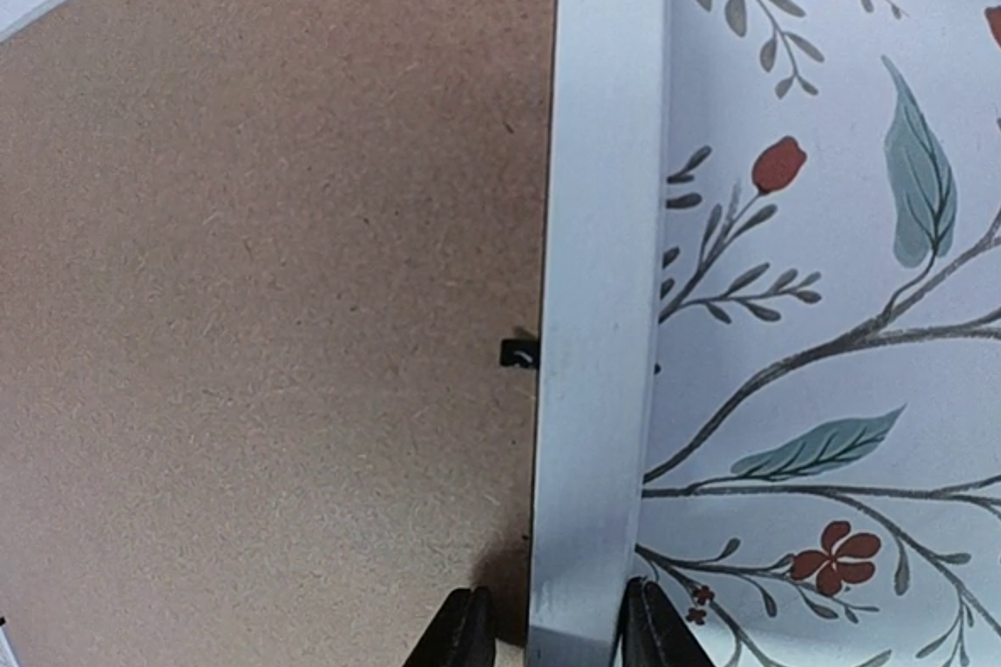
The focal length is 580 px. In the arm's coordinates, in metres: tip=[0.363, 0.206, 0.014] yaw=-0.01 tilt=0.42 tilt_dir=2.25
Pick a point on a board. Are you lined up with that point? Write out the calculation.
Board: at (253, 335)
Where the gripper would land: (554, 610)
Offset right in the picture: about -0.056 m
Offset up in the picture: about 0.048 m
Picture right, in the arm's axes = (cos(yaw), sin(yaw)) = (cos(-0.01), sin(-0.01)) = (1.000, -0.010)
Picture up, in the arm's axes = (-sin(yaw), cos(yaw)) = (0.010, 1.000)
Move = offset right * picture right + offset up * picture up = -0.056 * (1.000, -0.010) + 0.048 * (0.010, 1.000) = (-0.056, 0.049) m
New position = tip + move = (0.363, 0.206) + (-0.056, 0.049) = (0.307, 0.255) m
Distance to move = sqrt((-0.056)^2 + 0.049^2) = 0.074 m
Lined up (within 0.02 m)? 0.074 >= 0.02, so no
